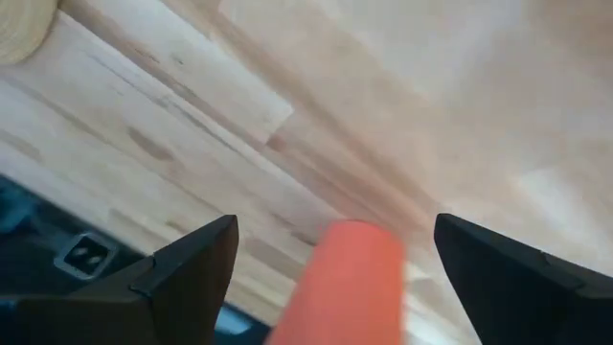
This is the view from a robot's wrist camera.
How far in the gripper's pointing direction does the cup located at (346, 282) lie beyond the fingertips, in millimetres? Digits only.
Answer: 28
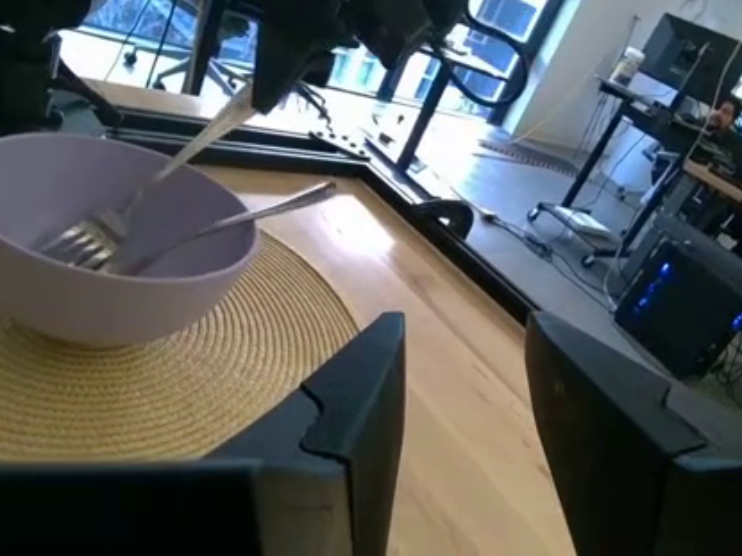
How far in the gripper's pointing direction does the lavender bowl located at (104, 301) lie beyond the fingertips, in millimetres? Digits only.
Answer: 138
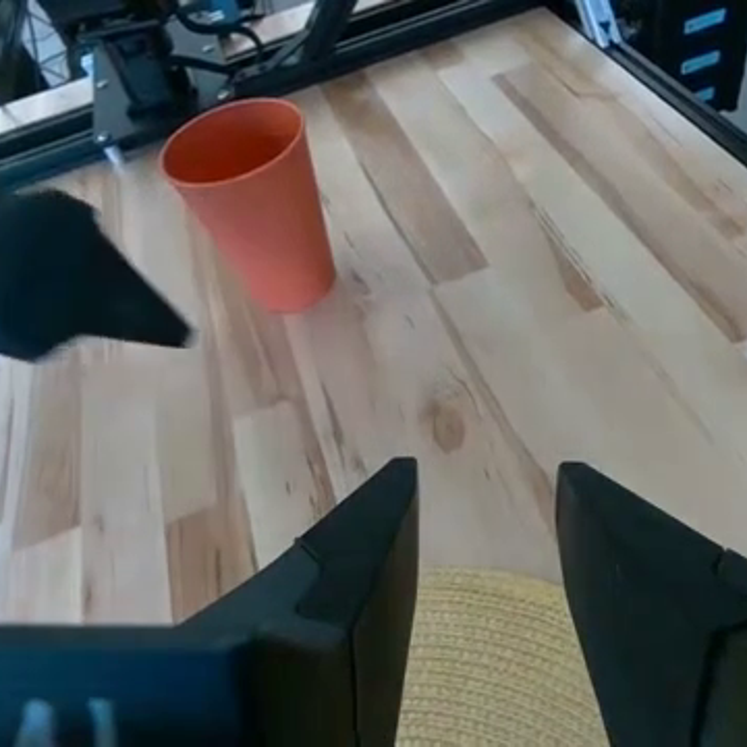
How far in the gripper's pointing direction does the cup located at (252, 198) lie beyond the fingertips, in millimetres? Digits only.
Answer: 271
